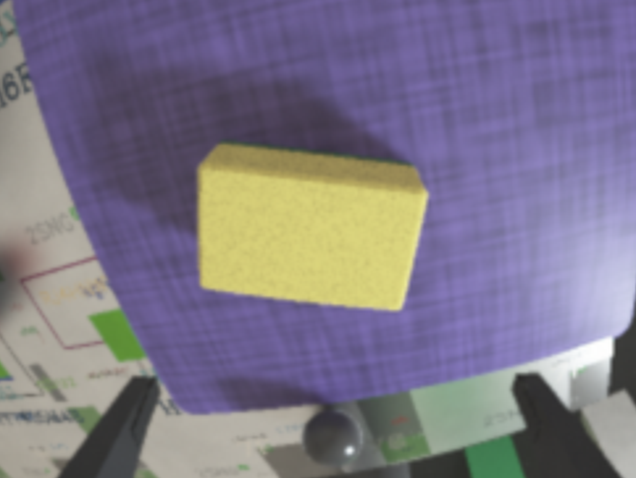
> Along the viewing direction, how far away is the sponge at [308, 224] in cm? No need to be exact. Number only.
19
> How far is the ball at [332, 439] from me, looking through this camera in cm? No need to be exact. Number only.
26
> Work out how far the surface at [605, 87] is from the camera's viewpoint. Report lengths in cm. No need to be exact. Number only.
19
